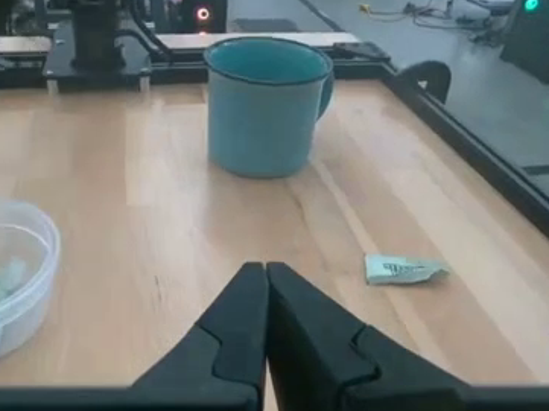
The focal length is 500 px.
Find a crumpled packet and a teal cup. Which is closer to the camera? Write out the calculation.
Crumpled packet: at (403, 270), depth ≈ 35.5 cm
Teal cup: at (266, 102), depth ≈ 40.1 cm
Depths: 35.5 < 40.1
Closer to the camera: crumpled packet
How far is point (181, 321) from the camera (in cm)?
31.4
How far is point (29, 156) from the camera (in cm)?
46.4
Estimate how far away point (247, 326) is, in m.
0.074
